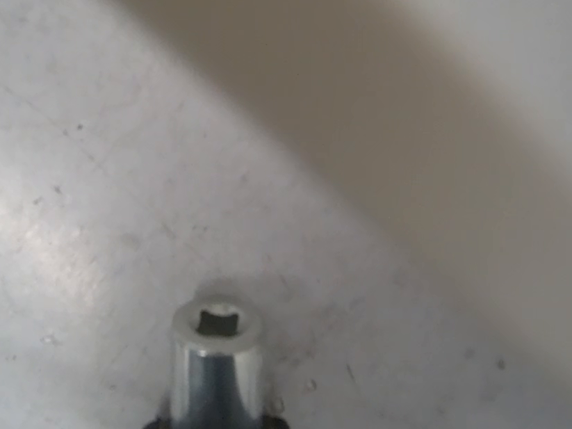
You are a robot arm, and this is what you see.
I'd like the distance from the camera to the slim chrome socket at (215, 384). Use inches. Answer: The depth is 3.1in.
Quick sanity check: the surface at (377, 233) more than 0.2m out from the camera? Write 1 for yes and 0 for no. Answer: 0
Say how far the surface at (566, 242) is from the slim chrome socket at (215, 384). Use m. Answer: It comes to 0.067m.
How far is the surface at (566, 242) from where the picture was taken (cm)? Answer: About 9.4cm from the camera.
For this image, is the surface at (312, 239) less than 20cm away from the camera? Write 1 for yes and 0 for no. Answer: 1
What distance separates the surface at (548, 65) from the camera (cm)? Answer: About 8.2cm from the camera.
